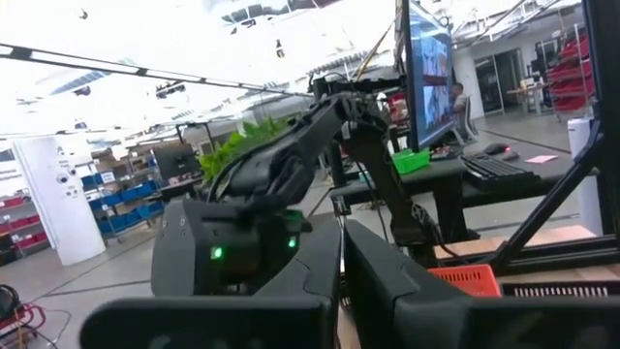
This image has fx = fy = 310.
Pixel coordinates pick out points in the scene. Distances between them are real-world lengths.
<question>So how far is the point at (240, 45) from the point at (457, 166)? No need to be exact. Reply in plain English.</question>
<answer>The estimated distance from the point at (457, 166) to the point at (240, 45) is 13 feet.</answer>
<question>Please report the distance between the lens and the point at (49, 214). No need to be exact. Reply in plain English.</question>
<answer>The camera's distance to the point at (49, 214) comes out to 14 feet.</answer>
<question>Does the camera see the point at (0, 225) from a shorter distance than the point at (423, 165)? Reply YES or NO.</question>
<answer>NO</answer>
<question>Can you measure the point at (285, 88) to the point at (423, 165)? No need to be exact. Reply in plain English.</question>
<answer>The point at (423, 165) lies at a distance from the point at (285, 88) of about 13 feet.</answer>
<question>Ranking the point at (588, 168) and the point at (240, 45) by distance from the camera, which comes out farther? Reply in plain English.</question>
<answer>Comparing the point at (588, 168) with the point at (240, 45), the object at greater depth is the point at (240, 45).</answer>
